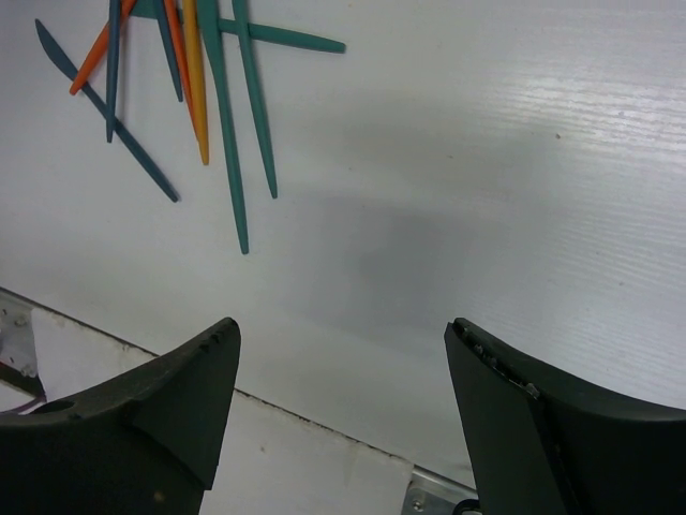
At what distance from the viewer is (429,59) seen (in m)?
0.229

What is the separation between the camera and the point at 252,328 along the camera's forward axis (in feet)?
1.076

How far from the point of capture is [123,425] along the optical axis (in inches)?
2.81

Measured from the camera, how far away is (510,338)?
0.252 metres

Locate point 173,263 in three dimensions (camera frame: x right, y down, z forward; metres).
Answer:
(-0.143, 0.002, 0.342)

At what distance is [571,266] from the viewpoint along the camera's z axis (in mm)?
228

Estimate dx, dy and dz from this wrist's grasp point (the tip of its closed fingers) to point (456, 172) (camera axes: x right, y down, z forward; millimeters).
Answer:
(63, -73, 91)

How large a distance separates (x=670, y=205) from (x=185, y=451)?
23.4cm

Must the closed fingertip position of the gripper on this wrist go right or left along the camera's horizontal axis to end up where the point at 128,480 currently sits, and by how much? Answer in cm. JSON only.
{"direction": "left", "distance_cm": 3.6}

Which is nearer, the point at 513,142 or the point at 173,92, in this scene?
the point at 513,142

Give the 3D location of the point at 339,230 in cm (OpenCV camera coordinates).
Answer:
(-0.6, -2.0, 27.7)

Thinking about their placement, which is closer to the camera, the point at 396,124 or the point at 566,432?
the point at 566,432

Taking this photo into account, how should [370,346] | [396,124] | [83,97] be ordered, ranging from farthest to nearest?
[83,97] > [370,346] > [396,124]

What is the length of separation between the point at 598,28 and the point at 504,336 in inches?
6.57

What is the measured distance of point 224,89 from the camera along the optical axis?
0.279 m

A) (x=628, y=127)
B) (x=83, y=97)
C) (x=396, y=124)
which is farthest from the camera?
(x=83, y=97)

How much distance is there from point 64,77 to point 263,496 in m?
0.385

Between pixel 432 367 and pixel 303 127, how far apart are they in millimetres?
176

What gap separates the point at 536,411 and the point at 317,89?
0.229 metres

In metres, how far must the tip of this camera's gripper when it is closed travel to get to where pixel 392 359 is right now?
0.149

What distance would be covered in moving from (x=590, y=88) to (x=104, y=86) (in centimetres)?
33.2

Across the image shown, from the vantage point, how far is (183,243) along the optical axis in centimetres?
33.2

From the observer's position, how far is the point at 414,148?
9.63 inches

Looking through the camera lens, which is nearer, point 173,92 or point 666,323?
point 666,323

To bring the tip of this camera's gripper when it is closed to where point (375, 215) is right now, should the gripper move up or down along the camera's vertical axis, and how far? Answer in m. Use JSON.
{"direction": "up", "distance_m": 0.052}

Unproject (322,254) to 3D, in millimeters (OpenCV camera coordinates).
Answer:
(-18, -4, 287)

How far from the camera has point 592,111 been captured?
206 mm
